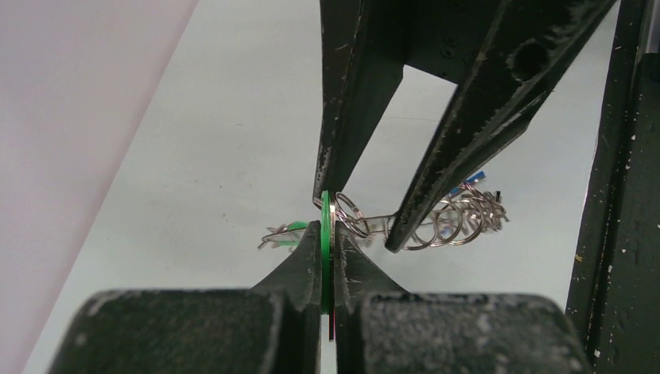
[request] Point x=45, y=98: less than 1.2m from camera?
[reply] yes
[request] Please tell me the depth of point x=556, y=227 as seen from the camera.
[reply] Looks like 0.34m.
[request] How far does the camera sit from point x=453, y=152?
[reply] About 0.10m.
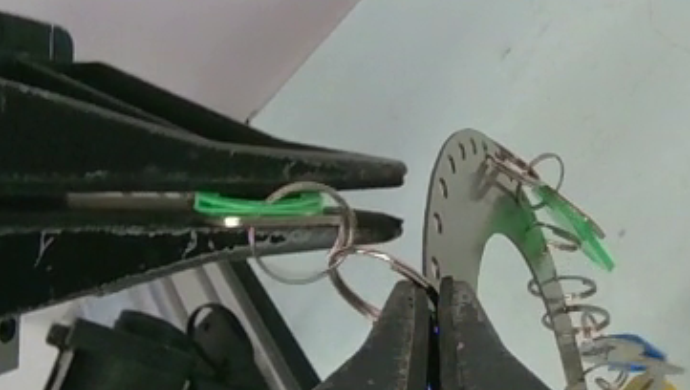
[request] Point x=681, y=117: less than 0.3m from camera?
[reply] no
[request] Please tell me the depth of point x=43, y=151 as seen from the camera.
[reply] Looks like 0.14m.
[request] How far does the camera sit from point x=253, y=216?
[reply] About 0.15m.
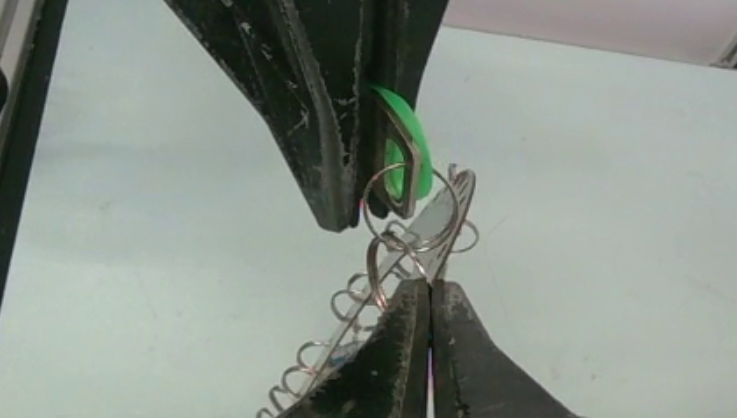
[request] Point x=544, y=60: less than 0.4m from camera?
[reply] no
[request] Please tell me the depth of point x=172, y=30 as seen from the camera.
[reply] Looks like 0.61m.
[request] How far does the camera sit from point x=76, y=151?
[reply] About 0.51m.
